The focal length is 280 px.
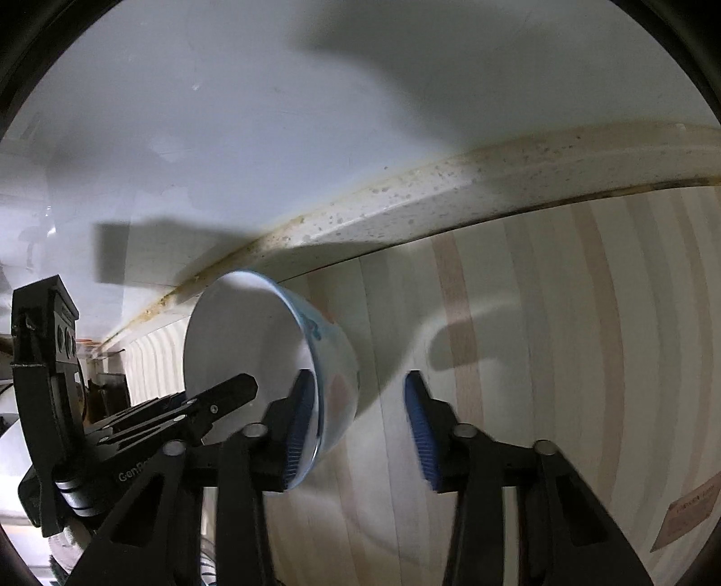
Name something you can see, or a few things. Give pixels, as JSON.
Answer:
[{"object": "small brown label", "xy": [689, 514]}]

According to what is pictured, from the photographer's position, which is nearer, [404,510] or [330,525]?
[404,510]

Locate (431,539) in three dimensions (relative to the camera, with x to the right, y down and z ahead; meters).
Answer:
(0.047, 0.149, 0.126)

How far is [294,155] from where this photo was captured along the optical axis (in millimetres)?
93

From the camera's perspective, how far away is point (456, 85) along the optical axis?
0.207 feet

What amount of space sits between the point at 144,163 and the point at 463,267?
0.150 m

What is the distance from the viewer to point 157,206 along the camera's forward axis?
3.92 inches

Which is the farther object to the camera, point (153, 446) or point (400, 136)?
point (153, 446)

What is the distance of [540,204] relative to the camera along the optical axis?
11.4 cm

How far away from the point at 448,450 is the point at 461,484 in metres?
0.012

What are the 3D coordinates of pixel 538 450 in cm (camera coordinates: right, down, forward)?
(5.4, 4.4, 6.2)

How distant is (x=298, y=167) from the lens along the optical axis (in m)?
0.101

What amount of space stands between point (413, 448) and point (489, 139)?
0.157 metres

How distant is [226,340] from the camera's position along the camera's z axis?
169mm

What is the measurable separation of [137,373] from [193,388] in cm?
36.6

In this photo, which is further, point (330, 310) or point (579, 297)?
point (330, 310)

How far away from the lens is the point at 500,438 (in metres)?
0.117

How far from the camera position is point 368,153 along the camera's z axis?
98 millimetres
